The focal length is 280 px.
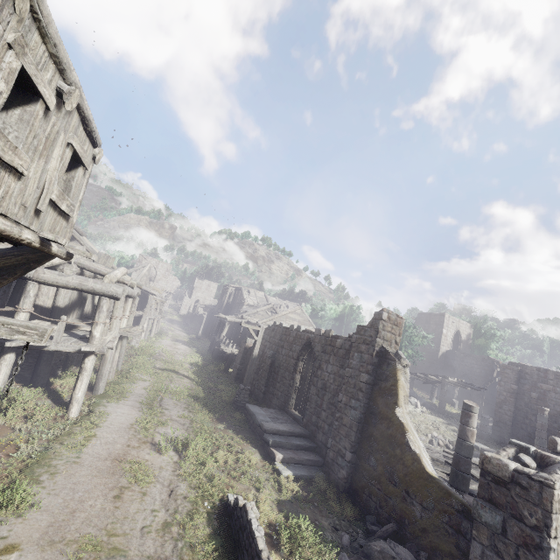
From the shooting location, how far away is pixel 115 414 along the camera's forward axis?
10648mm

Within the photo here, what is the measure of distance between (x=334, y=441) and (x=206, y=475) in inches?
200

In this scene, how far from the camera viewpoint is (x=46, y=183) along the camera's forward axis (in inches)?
206

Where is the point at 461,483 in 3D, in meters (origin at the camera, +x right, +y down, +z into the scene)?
(6.26, 7.02, 9.66)

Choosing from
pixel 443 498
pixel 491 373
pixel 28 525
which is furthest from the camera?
pixel 491 373

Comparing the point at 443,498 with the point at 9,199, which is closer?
the point at 9,199

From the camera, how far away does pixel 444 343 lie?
35.8 metres

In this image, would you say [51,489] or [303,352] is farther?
[303,352]

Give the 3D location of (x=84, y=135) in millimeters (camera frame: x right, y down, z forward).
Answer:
(-4469, -3309, 6398)

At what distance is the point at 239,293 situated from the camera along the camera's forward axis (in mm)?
51594

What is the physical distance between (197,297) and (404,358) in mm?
73593

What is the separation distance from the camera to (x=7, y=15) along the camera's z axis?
11.1 ft

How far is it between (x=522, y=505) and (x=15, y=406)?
14.2 meters

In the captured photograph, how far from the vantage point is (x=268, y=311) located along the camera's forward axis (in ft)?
159

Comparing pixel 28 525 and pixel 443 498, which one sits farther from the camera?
pixel 443 498

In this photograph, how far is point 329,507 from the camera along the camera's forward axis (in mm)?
9211

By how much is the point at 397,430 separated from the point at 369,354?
2.73 m

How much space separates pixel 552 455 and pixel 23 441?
13.7m

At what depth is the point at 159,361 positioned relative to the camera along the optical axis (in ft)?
70.1

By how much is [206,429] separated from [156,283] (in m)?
45.1

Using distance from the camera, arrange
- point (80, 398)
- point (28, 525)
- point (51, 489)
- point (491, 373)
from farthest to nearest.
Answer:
point (491, 373) > point (80, 398) > point (51, 489) > point (28, 525)

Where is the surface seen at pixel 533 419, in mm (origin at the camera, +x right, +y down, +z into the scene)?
(19239, 10600, 21266)

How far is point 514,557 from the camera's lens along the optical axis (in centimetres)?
570
